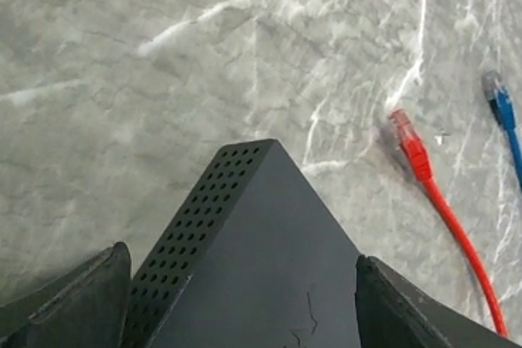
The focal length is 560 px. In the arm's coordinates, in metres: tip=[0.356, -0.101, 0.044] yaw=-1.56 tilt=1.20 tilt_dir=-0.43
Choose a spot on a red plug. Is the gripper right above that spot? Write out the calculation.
Red plug: pixel (409, 139)
Where the gripper would land: (215, 264)
Gap right in the picture ≈ 0.145 m
Gap up in the picture ≈ 0.063 m
Picture right, in the arm's axes = (cos(yaw), sin(yaw)) = (cos(-1.56), sin(-1.56)) = (0.011, -1.000)
Picture up, in the arm's axes = (-sin(yaw), cos(yaw)) = (1.000, 0.011)
Move = gap right × picture right + gap up × picture up = 0.145 × (0.011, -1.000) + 0.063 × (1.000, 0.011) = (0.065, -0.144) m
New position = tip + move = (0.356, -0.101) + (0.065, -0.144) = (0.421, -0.245) m
Length of the move = √(0.065² + (-0.144)²) = 0.158 m
Lined up (within 0.02 m)? 0.158 ≥ 0.02, so no
